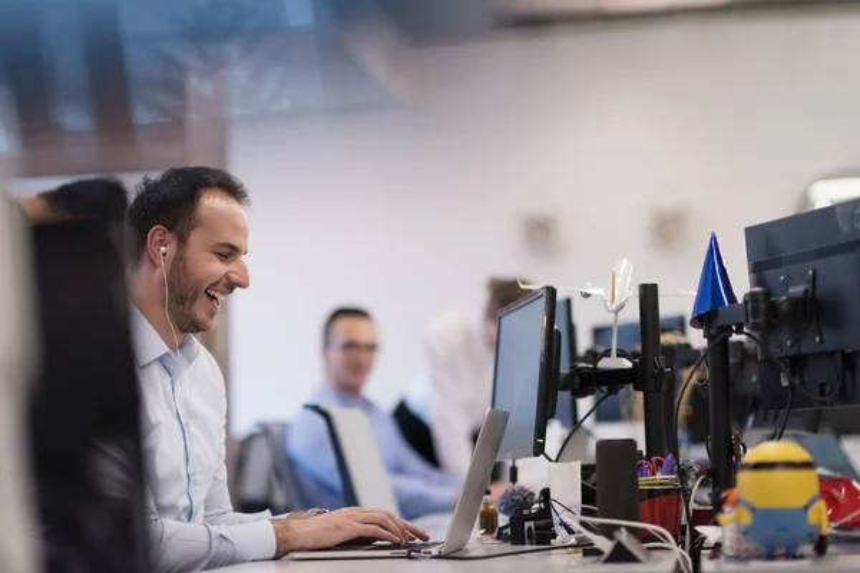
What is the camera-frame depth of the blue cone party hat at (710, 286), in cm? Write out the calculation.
Edge pixels: (715, 232), (694, 327)
Real span across the line of sight ~ 15.2 cm
Apparent span = sqrt((715 - 694)**2 + (327 - 232)**2) = 97 px
Focal length ~ 1990 px
Distance from the camera = focal length * real span / apparent span = 1990 * 15.2 / 97 = 311.8 cm
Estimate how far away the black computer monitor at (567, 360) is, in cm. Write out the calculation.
Edge pixels: (566, 297), (565, 427)
Real span across the line of sight ~ 26.2 cm
Apparent span = sqrt((566 - 565)**2 + (427 - 297)**2) = 130 px
Distance from the camera = focal length * real span / apparent span = 1990 * 26.2 / 130 = 401.1 cm
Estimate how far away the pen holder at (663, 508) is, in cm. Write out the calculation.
Edge pixels: (676, 485), (676, 540)
Real span across the line of sight ~ 8.2 cm
Apparent span = 540 - 485 = 55 px
Distance from the camera = focal length * real span / apparent span = 1990 * 8.2 / 55 = 296.7 cm
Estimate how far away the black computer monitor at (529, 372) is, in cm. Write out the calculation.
Edge pixels: (533, 291), (521, 458)
Real span across the line of sight ~ 27.8 cm
Apparent span = sqrt((533 - 521)**2 + (458 - 291)**2) = 167 px
Distance from the camera = focal length * real span / apparent span = 1990 * 27.8 / 167 = 331.3 cm
